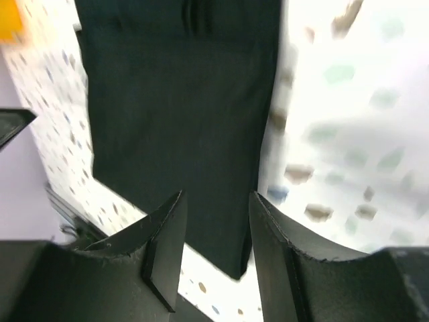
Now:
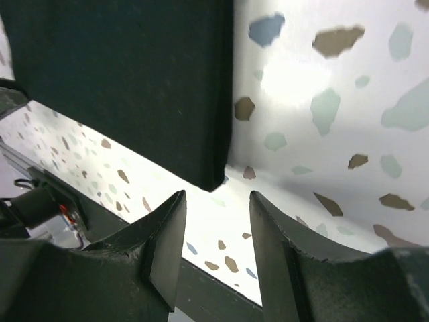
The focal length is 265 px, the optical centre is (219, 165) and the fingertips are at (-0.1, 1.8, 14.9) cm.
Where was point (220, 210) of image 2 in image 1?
[241, 288]
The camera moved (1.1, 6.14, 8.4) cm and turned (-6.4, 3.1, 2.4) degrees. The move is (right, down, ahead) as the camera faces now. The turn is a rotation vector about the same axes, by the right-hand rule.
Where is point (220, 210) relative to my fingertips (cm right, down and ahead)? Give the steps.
Same point in image 1: (241, 288)
Lens distortion: small
Corrected for the turn = (241, 288) rotated by (6.4, -3.1, -2.4) degrees = (230, 253)
Parallax in y = 253 − 210 = 43 px
Pixels from centre = 253 − 165 = 88 px
Depth = (focal length × move down − pixels from centre × move ahead) ÷ parallax = (265 × 6.14 − 88 × 8.4) ÷ 43 = (1627.1 − 739.2) ÷ 43 = 887.9 ÷ 43 = 20.6 cm
Right of the camera = (x − centre x) × depth ÷ focal length = (220 − 219) × 20.6 ÷ 265 = 0.1 cm
Down from the camera = (y − centre y) × depth ÷ focal length = (210 − 165) × 20.6 ÷ 265 = 3.5 cm
Offset = (right, down, depth) − fingertips = (0.1, 3.5, 20.6) − (-0.1, 1.8, 14.9) = (0.2, 1.7, 5.7) cm
Would the fingertips close on that exact spot? no
